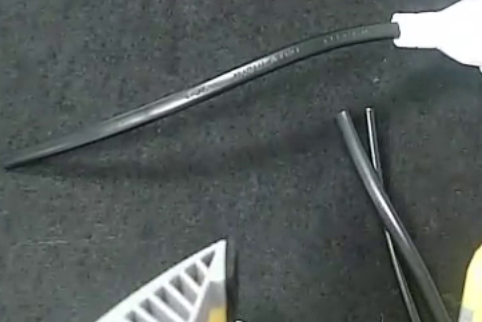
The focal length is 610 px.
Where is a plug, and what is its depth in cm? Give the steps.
Position in the image: (473, 32)
Opposite edges: (458, 1), (473, 66)
Size in pixels = √((473 − 458)² + (66 − 1)²) = 67 px
True size ≈ 2.0 cm
Distance from the camera = focal length × true size ÷ size in pixels = 610 × 2.0 ÷ 67 = 18.2 cm
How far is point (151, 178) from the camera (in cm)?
18.4
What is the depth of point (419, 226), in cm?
17.9
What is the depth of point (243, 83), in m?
0.191
